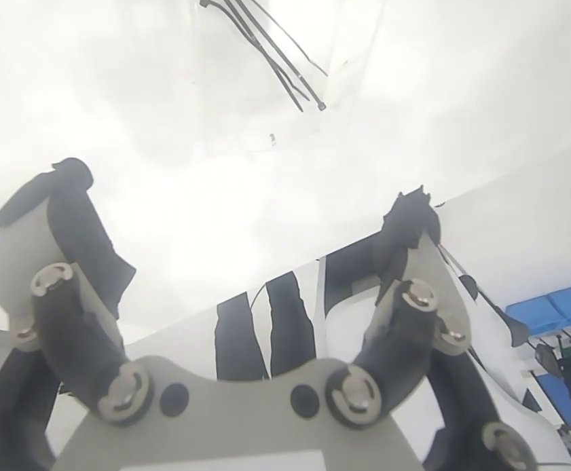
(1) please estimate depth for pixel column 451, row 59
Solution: Roughly 0.216 meters
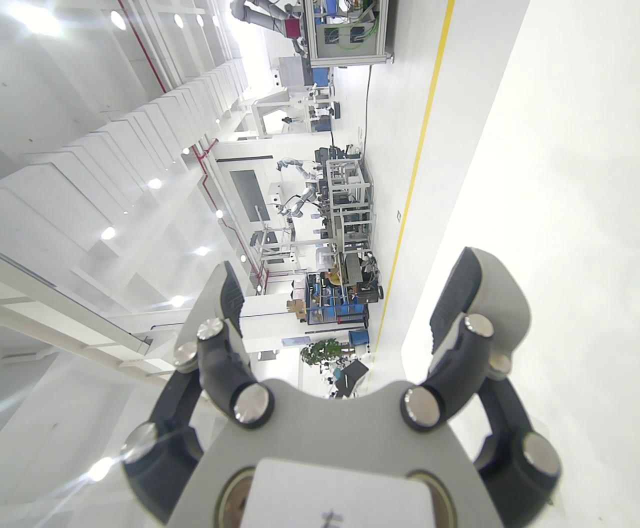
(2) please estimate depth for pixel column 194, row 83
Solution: Roughly 4.669 meters
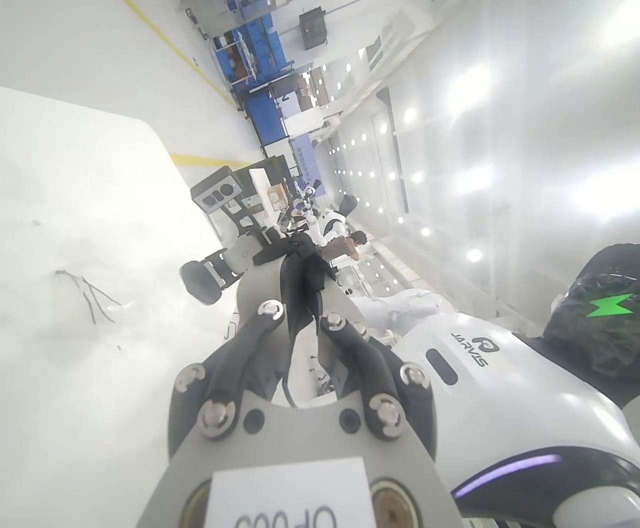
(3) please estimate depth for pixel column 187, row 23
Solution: Roughly 3.627 meters
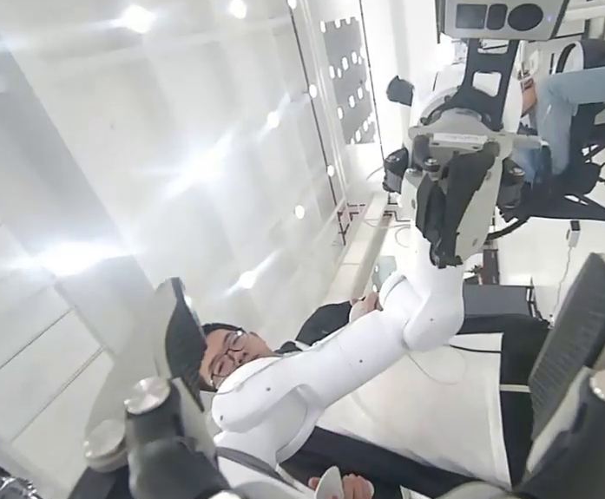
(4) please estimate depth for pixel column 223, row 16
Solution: Roughly 5.829 meters
